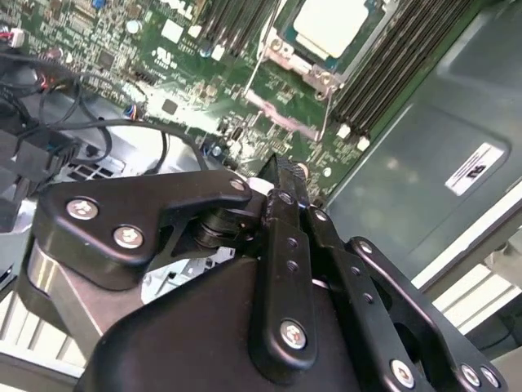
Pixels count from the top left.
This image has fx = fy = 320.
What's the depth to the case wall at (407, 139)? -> The camera is 24.6cm from the case wall at (407, 139).
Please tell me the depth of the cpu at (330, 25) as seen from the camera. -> 23.5cm.
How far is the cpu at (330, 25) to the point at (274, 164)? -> I get 13.7cm.
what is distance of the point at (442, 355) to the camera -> The point at (442, 355) sits about 8.8cm away.
